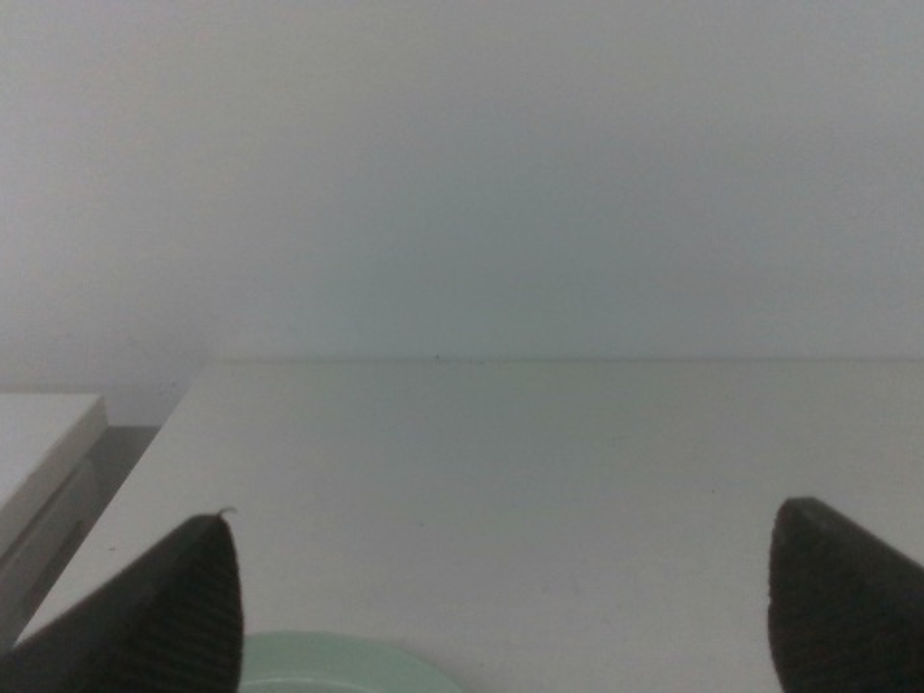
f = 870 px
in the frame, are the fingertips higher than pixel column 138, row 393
No.
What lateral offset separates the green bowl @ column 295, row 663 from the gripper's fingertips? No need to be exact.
Roughly 8 cm left for the green bowl.
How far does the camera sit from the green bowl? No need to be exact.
It's 37 cm away.
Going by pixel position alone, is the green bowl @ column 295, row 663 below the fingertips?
Yes.
